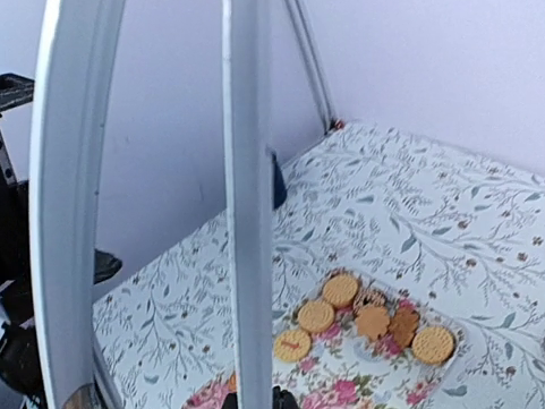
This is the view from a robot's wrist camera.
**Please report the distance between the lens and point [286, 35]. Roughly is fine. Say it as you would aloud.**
Seventy-nine centimetres

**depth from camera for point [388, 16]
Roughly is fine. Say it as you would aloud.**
Sixty-two centimetres

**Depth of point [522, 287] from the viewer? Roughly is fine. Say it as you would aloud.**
Forty-one centimetres

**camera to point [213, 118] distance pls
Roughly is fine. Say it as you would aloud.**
Seventy-five centimetres

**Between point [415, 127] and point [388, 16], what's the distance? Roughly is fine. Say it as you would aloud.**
Twenty-three centimetres

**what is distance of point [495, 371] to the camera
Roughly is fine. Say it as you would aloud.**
Thirty-five centimetres

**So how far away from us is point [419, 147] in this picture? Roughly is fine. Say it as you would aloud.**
Seventy-one centimetres

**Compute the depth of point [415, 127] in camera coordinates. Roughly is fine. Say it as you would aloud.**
Seventy-four centimetres

